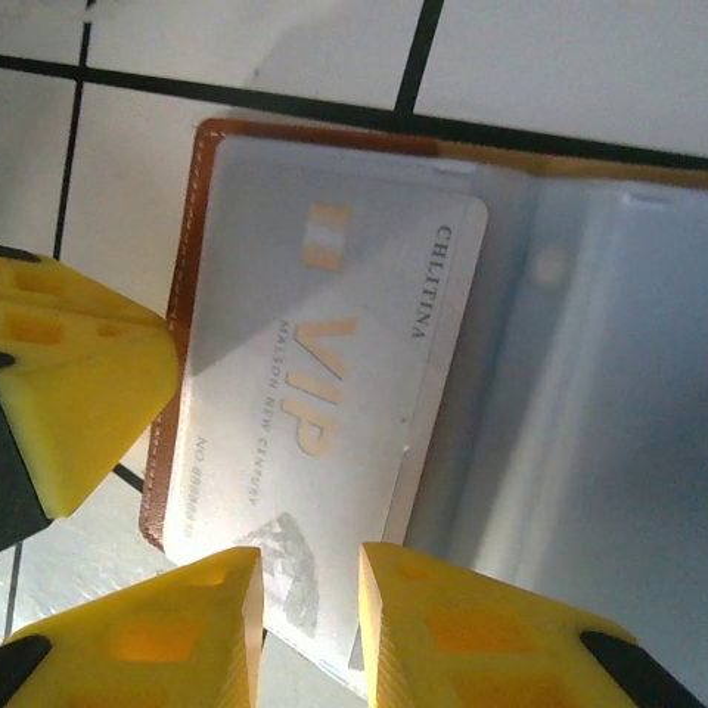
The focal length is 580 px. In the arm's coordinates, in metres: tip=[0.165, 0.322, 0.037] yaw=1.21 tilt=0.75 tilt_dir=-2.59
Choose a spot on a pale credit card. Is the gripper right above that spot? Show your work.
Pale credit card: at (341, 254)
Going straight down, the gripper lands at: (349, 552)
Gap right in the picture ≈ 0.002 m
Gap up in the picture ≈ 0.052 m
Picture right, in the arm's axes = (cos(yaw), sin(yaw)) = (cos(1.21), sin(1.21)) = (0.353, 0.936)
Picture up, in the arm's axes = (-sin(yaw), cos(yaw)) = (-0.936, 0.353)
Move = gap right × picture right + gap up × picture up = 0.002 × (0.353, 0.936) + 0.052 × (-0.936, 0.353) = (-0.048, 0.020) m
Target = tip + move = (0.165, 0.322) + (-0.048, 0.020) = (0.117, 0.342) m
Length of the move = √((-0.048)² + 0.020²) = 0.052 m
Lined up (within 0.02 m)? 0.052 ≥ 0.02, so no
